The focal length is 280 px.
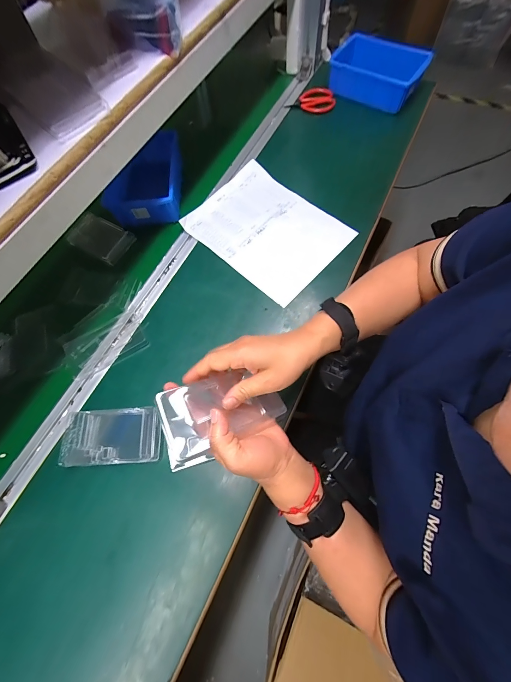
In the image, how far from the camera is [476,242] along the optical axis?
27.5cm

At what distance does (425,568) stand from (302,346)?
20.6cm

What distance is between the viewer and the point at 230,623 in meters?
0.892

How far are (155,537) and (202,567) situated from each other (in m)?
0.081

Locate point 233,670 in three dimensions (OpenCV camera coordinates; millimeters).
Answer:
(-67, 1012, 863)

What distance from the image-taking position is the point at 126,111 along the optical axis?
35.9cm

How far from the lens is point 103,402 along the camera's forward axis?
43.0 cm

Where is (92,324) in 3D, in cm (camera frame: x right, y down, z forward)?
(-28.1, -2.9, 48.2)

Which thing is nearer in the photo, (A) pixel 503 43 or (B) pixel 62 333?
(B) pixel 62 333

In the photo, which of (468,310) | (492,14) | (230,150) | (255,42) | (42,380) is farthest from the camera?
(492,14)

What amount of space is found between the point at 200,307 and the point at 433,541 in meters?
0.414

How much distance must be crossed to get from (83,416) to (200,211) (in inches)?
16.81

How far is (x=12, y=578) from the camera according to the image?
0.360 metres

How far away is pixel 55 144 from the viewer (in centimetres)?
32.1

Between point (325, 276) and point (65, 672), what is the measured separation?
0.643 meters

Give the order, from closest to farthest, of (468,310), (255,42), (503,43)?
(468,310)
(255,42)
(503,43)

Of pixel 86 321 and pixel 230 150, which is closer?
pixel 86 321

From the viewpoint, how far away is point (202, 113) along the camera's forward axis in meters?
0.879

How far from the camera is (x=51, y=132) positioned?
32.4 cm

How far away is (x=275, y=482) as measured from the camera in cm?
29.3

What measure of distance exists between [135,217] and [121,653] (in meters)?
0.652

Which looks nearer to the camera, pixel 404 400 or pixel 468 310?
pixel 468 310

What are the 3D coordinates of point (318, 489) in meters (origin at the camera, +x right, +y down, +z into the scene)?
(0.070, 0.164, 0.310)
